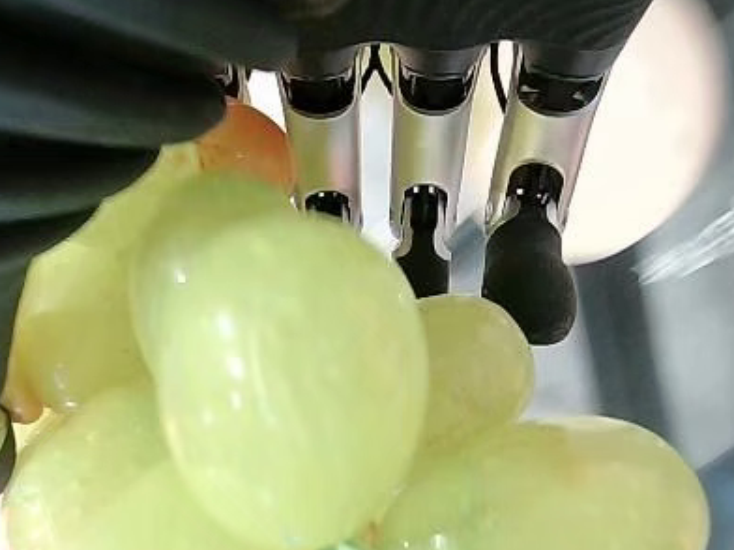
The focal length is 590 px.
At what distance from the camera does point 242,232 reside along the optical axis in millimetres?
66

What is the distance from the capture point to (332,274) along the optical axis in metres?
0.062

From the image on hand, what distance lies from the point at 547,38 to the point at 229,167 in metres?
0.050

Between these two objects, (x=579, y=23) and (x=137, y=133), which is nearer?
(x=137, y=133)

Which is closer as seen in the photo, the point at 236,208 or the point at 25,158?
the point at 25,158

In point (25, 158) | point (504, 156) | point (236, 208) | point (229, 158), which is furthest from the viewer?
point (504, 156)

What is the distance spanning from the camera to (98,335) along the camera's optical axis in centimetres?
8.0

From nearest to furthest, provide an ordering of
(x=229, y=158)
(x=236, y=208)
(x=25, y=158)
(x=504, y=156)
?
1. (x=25, y=158)
2. (x=236, y=208)
3. (x=229, y=158)
4. (x=504, y=156)

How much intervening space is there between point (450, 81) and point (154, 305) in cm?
10.1

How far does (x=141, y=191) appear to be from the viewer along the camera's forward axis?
8.1 centimetres

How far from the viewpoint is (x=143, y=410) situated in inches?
2.87

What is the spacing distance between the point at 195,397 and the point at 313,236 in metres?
0.021

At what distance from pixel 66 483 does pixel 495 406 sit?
0.056 metres

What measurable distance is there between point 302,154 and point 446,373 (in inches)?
3.04

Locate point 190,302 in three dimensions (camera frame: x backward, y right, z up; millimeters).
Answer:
(-63, -19, -3)

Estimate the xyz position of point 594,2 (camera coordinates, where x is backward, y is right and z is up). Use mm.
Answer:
(-81, 29, 34)

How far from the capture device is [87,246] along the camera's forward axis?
0.083 metres

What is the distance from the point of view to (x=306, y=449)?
5.4 centimetres

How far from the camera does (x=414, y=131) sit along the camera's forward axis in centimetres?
15.6

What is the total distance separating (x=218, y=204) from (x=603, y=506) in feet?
0.181

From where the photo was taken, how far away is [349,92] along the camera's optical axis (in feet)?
0.437

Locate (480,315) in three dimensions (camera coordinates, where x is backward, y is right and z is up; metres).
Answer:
(-0.084, 0.016, -0.006)

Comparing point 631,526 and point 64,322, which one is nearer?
point 631,526
